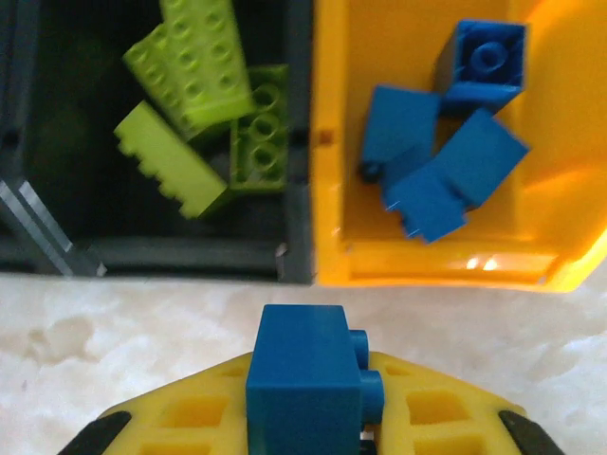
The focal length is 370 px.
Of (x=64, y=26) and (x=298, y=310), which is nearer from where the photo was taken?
(x=298, y=310)

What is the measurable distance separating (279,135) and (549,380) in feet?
0.64

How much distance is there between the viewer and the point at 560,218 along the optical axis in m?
0.17

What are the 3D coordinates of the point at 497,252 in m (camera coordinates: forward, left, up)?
(0.161, -0.084, -0.009)

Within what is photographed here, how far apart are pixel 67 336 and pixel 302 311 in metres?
0.19

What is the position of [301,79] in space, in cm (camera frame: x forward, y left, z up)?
(13.8, 0.1, 5.7)

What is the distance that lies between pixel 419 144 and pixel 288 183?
76 millimetres

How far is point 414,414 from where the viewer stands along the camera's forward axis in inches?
2.71

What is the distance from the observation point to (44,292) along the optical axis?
219mm

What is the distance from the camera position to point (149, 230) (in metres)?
0.21

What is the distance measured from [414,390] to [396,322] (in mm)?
139

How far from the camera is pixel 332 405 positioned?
6.3 cm

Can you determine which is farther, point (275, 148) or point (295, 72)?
point (275, 148)

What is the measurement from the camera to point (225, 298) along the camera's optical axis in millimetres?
212

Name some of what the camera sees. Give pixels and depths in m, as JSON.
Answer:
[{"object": "blue lego", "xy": [303, 380], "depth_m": 0.064}, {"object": "yellow-orange container", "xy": [334, 142], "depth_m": 0.136}]

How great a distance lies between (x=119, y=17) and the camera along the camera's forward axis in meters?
0.21

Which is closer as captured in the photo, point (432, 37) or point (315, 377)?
point (315, 377)

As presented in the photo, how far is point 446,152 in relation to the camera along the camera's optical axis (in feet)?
0.58
